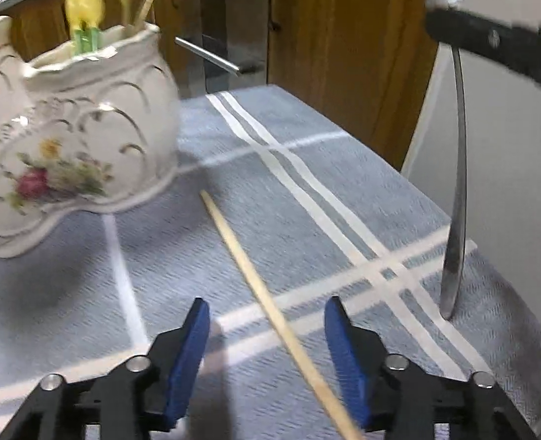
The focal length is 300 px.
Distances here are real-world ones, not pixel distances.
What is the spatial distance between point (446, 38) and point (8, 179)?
217 millimetres

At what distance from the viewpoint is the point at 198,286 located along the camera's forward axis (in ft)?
0.46

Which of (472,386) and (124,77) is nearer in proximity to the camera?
(472,386)

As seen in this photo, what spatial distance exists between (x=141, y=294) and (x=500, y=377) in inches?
7.25

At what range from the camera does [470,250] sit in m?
0.16

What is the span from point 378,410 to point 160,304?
0.348ft

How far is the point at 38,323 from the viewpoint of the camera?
0.379ft

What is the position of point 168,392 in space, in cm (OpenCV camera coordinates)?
(-2.6, 4.4, 6.5)

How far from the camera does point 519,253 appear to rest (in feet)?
0.60

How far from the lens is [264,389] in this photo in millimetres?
107

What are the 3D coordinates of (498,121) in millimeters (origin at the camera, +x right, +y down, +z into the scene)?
(171, -76, 172)

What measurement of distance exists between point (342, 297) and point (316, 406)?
0.175ft

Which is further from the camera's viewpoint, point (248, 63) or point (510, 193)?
point (248, 63)

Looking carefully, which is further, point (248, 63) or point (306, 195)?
point (248, 63)

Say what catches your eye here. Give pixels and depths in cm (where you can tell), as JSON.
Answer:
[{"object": "grey striped cloth", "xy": [318, 185], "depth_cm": 19.1}, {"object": "fork handle", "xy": [460, 186]}, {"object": "loose wooden chopstick", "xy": [269, 304], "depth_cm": 13.4}, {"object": "cream two-pot ceramic utensil holder", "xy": [37, 141], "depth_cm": 11.5}]

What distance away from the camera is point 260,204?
7.04 inches

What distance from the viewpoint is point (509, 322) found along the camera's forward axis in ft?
0.40

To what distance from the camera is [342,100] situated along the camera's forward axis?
458 mm
